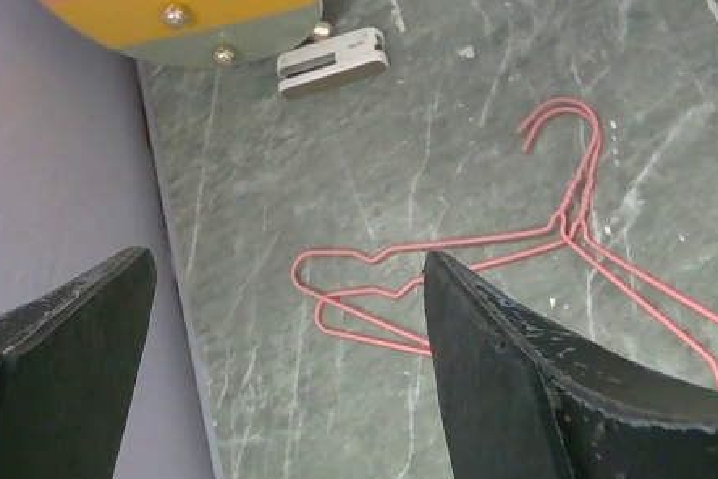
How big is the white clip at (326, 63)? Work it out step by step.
Real span: about 10.2 cm
Opposite edges: (280, 77), (384, 47)
Apparent span = sqrt((384 - 280)^2 + (77 - 47)^2) = 108 px
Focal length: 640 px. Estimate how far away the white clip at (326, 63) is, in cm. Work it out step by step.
Depth = focal length * real span / apparent span = 640 * 10.2 / 108 = 60.4 cm
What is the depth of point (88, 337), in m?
0.114
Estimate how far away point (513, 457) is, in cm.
9.3
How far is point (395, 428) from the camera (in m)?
0.499
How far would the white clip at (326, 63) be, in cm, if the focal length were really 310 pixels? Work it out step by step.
Depth = focal length * real span / apparent span = 310 * 10.2 / 108 = 29.3 cm
